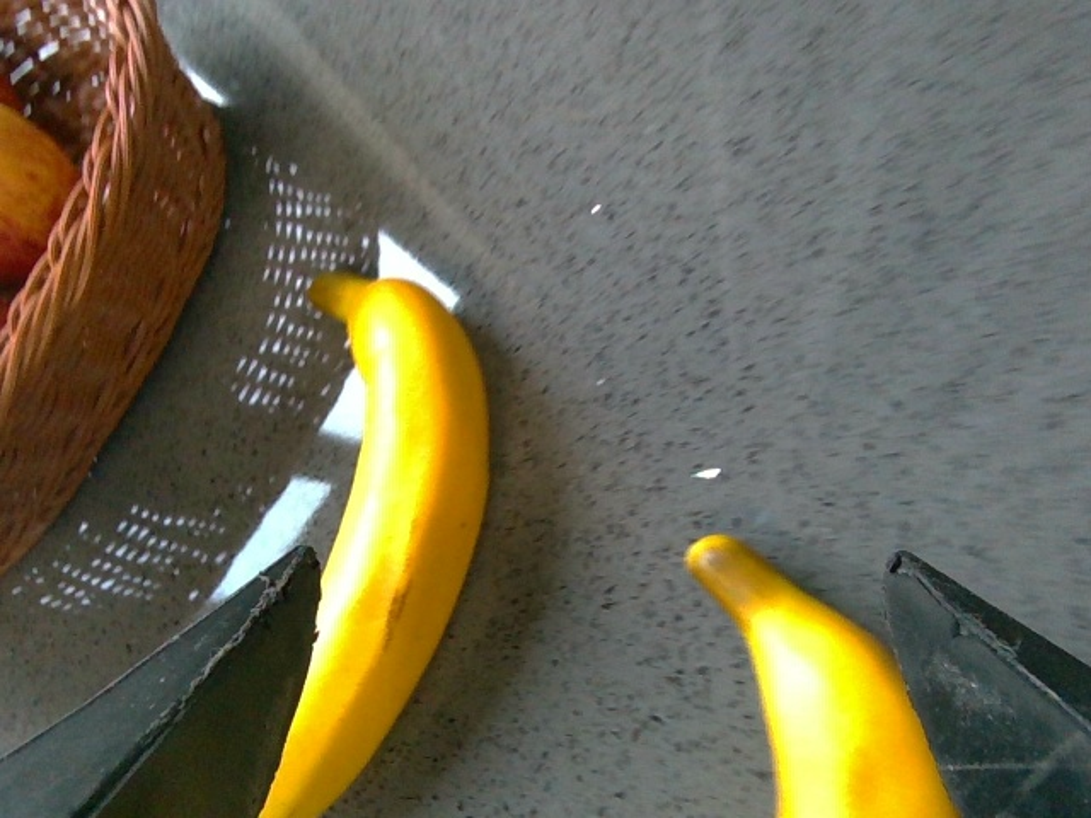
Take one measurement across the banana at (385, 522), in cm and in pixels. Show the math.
Physical size ≈ 14.9 cm
Edges: (363, 766), (408, 281)
Size in pixels = √((408 - 363)² + (766 - 281)²) = 487 px
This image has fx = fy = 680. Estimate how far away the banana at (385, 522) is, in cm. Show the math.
Distance = focal length × physical size / size in pixels = 680 × 14.9 / 487 = 20.8 cm
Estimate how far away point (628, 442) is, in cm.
21.3
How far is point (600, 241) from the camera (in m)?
0.230
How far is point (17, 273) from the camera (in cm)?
24.6
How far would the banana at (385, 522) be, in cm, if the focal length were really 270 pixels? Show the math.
Distance = focal length × physical size / size in pixels = 270 × 14.9 / 487 = 8.3 cm
